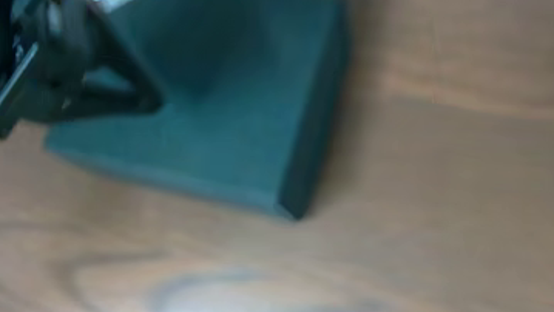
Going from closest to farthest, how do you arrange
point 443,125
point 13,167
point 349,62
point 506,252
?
point 506,252 → point 443,125 → point 349,62 → point 13,167

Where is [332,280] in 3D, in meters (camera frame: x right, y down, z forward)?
(0.047, 0.104, 0.412)

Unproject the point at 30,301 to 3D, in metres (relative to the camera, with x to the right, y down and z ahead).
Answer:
(-0.224, 0.134, 0.476)

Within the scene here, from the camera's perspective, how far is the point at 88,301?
461 mm

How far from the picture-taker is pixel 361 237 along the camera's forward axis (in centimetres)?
41.5

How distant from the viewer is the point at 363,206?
0.422m

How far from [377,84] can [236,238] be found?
0.611ft

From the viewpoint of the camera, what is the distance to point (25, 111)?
273 mm

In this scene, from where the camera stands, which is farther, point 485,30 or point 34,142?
point 34,142

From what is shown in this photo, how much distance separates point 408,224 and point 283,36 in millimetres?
182

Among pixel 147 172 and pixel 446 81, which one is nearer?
pixel 147 172

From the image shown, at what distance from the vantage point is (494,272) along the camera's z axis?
380 mm

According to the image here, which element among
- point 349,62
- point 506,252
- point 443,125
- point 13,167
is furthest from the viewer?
point 13,167

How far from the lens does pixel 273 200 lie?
13.90 inches

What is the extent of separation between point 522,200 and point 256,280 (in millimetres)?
232

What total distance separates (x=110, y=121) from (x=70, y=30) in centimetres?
14.4

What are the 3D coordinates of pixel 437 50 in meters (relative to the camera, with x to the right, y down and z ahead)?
(0.146, -0.096, 0.445)

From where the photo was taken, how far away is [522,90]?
415mm

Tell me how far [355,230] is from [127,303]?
0.212m

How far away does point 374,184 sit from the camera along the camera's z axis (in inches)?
16.74

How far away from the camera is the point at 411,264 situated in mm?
399

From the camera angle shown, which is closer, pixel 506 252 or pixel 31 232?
pixel 506 252

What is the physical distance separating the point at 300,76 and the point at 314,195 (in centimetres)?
11.2
